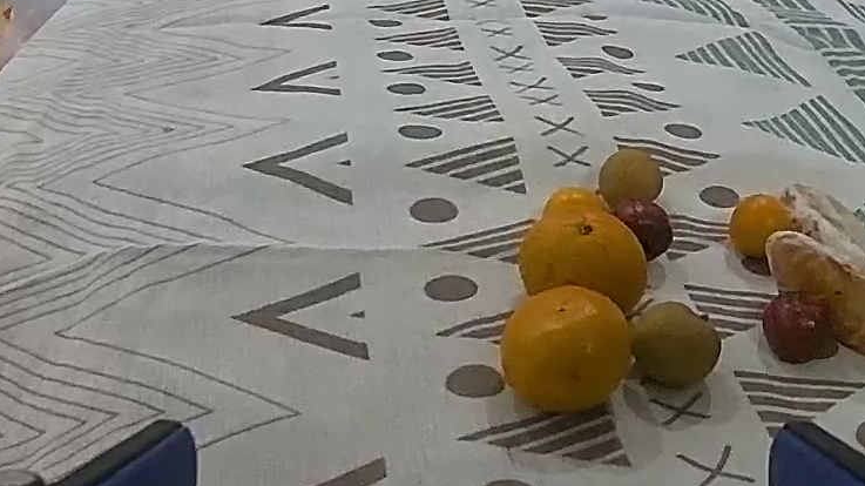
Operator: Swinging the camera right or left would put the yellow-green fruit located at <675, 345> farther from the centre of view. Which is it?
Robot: Left.
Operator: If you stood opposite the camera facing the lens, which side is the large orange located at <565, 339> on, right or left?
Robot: Left.
